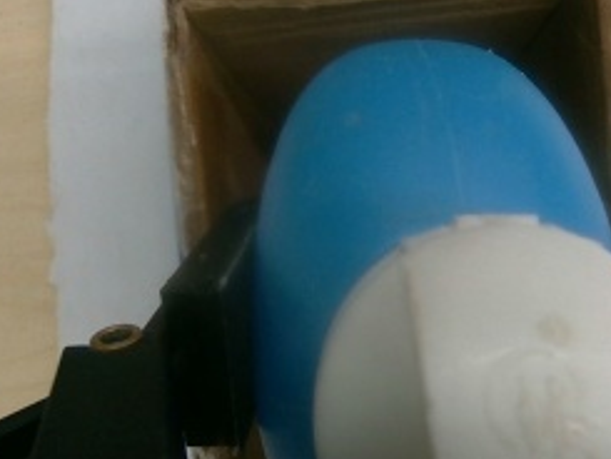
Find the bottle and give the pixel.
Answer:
[417, 168]

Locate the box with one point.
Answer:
(380, 11)

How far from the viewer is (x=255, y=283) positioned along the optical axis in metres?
0.09

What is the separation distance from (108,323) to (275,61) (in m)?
0.21

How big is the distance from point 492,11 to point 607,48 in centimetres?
2.9

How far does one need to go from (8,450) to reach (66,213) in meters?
0.26

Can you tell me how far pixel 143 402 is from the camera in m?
0.06

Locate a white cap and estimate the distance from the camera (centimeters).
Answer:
[509, 380], 5.0 centimeters

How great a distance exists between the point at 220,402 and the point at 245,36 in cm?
8.9

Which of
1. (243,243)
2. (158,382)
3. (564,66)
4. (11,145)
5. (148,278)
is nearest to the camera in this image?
(158,382)

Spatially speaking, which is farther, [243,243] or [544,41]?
[544,41]

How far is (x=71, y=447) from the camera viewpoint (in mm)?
59

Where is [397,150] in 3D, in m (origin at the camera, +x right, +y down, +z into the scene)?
(0.014, -0.012, 0.078)

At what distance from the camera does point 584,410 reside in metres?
0.05

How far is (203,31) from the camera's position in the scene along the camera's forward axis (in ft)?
0.42

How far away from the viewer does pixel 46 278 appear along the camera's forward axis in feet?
1.05

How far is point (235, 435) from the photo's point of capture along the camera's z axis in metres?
0.08

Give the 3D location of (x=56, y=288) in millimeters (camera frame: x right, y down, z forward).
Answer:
(-136, 32, 316)

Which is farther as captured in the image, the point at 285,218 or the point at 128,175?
the point at 128,175

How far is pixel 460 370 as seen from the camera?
5.2 cm
